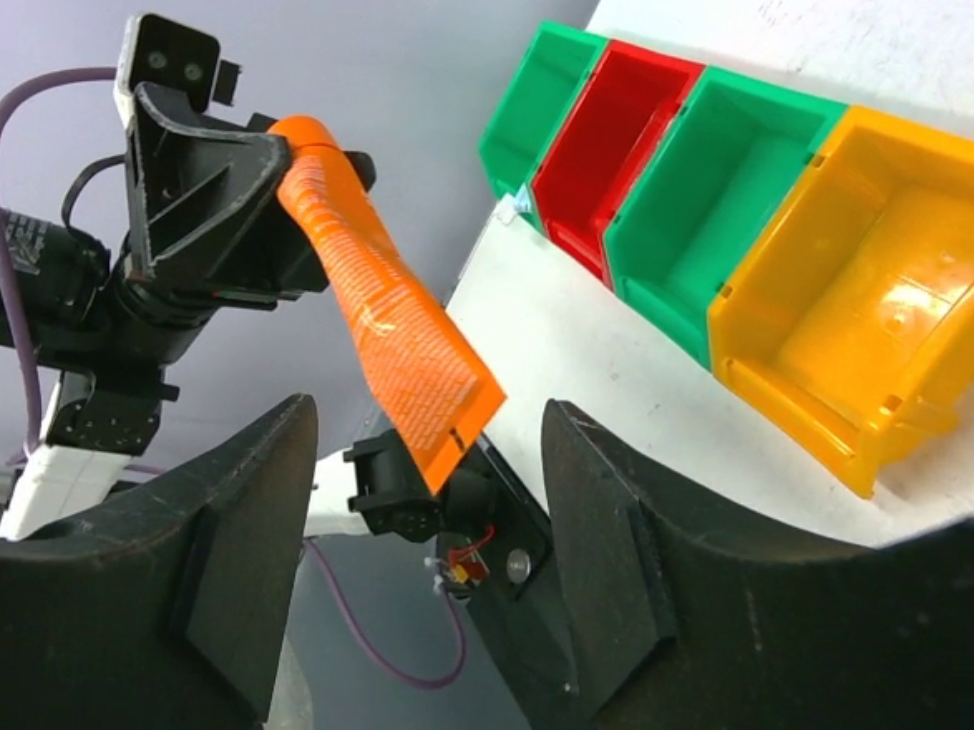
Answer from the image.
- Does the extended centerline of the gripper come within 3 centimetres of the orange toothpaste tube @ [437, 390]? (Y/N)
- Y
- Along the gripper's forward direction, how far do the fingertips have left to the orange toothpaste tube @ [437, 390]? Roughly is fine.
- 2 centimetres
